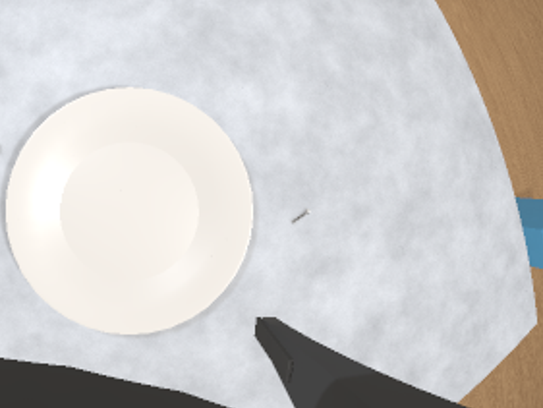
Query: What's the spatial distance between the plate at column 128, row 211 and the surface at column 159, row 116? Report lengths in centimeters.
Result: 9.8 centimeters
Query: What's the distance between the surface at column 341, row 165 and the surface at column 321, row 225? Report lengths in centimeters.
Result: 7.0 centimeters
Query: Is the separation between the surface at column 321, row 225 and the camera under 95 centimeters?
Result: yes
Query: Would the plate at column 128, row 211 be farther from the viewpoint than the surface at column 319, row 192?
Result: no
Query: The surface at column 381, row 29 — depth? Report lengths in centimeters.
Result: 47.8 centimeters
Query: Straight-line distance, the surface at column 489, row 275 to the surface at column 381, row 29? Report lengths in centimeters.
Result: 36.7 centimeters
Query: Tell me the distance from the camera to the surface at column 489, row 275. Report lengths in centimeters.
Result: 56.0 centimeters
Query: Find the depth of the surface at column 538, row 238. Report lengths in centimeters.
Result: 121.4 centimeters
